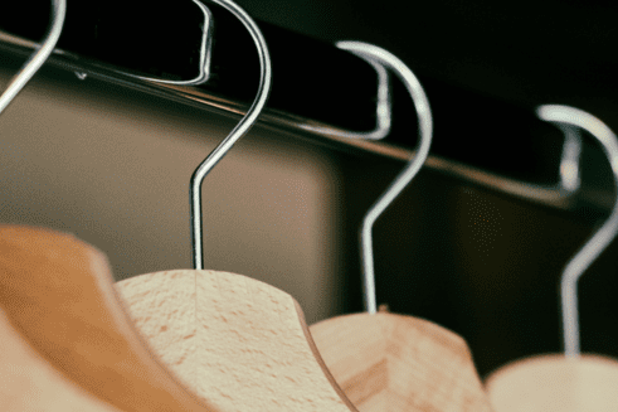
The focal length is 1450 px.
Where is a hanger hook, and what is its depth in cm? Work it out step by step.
Pixel: (408, 169)
Edges: (373, 313), (398, 58)
Size in the image = √((398 - 373)² + (313 - 58)²) = 256 px
Actual size ≈ 7.2 cm
Depth = focal length · actual size / size in the image = 1450 · 7.2 / 256 = 40.8 cm
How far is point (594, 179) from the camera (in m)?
0.51
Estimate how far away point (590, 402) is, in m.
0.45
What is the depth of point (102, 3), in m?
0.36
